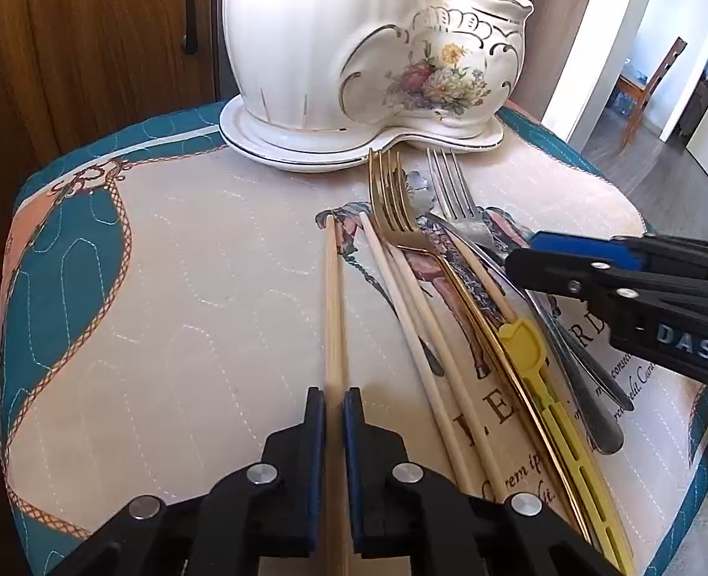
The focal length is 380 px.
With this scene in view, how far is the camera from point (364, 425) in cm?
9.5

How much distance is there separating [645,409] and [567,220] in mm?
128

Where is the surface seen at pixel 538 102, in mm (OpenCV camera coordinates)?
(550, -551, 927)

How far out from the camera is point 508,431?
12.9 centimetres

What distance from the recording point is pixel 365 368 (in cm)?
13.7

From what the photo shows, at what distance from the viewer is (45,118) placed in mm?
248

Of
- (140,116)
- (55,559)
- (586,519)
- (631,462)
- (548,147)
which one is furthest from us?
(140,116)

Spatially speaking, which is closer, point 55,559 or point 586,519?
point 55,559

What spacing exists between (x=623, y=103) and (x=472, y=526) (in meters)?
3.480

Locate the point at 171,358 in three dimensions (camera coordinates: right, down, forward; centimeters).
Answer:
(-6.7, 2.6, 12.5)

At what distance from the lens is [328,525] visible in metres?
0.102

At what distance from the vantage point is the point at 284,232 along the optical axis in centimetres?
17.2

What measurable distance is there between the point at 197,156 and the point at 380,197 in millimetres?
107

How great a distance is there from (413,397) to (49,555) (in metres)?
0.146

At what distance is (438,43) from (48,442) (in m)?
0.237

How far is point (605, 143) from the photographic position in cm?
173.0

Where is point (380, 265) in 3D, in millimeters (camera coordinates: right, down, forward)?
(12, -10, 167)

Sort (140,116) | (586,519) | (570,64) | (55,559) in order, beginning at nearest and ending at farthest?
(55,559) < (586,519) < (140,116) < (570,64)

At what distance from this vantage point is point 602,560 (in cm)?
4.5

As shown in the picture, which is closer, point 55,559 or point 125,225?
point 55,559

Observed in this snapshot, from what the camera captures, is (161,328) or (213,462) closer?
(213,462)

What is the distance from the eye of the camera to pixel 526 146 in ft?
0.874

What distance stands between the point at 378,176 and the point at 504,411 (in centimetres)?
12.6
